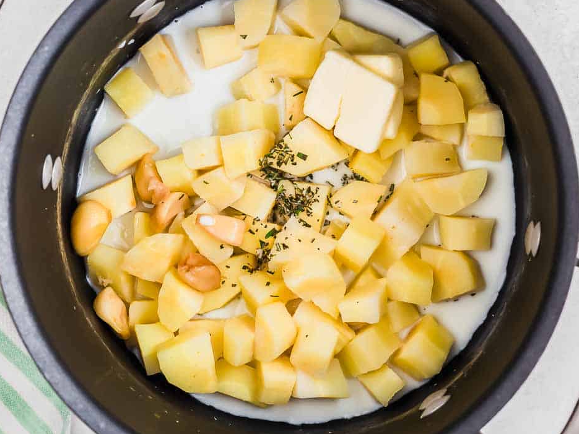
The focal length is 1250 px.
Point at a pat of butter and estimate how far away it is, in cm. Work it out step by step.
Position in the image: (352, 101)
Edge pixels: (317, 69), (386, 135)
Apparent size = √((386 - 317)² + (135 - 69)²) = 95 px
Physical size ≈ 4.3 cm
Depth = focal length · physical size / apparent size = 1250 · 4.3 / 95 = 56.6 cm
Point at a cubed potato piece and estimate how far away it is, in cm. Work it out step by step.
Position in the image: (400, 222)
Edge pixels: (383, 270), (417, 182)
Apparent size = √((417 - 383)² + (270 - 182)²) = 94 px
Physical size ≈ 4.4 cm
Depth = focal length · physical size / apparent size = 1250 · 4.4 / 94 = 58.5 cm
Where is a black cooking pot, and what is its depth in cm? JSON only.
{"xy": [64, 282], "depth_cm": 57.9}
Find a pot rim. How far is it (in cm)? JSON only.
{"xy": [88, 399], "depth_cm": 52.6}
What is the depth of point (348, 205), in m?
0.584
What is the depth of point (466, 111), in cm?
59.2
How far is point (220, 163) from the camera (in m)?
0.588
